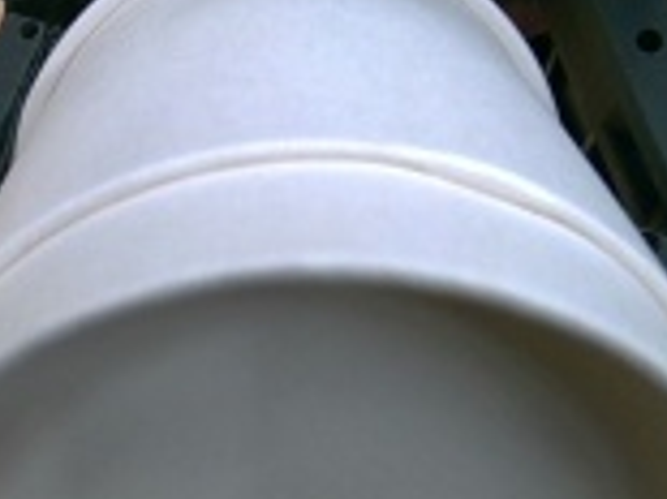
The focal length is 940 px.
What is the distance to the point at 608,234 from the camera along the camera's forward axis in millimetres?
70

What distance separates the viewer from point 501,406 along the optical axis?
2.75 inches

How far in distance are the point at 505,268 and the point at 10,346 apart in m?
0.032

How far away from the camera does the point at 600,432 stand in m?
0.071

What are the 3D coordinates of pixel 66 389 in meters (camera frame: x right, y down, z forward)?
(-0.018, 0.010, 0.062)

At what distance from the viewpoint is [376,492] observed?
7.1 cm

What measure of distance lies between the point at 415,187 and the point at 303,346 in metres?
0.013

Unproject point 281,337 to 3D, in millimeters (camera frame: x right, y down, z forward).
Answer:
(-4, 6, 63)

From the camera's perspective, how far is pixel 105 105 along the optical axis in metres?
0.078

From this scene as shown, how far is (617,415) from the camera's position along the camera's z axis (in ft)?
0.227

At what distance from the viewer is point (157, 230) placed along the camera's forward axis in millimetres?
61

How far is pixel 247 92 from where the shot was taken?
0.236 ft

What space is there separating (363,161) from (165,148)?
0.014 meters

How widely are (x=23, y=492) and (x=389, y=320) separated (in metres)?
0.030

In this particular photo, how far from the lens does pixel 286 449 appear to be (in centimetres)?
6.8

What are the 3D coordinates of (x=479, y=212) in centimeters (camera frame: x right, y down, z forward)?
(0.9, -0.2, 6.4)

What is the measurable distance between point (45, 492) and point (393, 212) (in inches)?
1.29
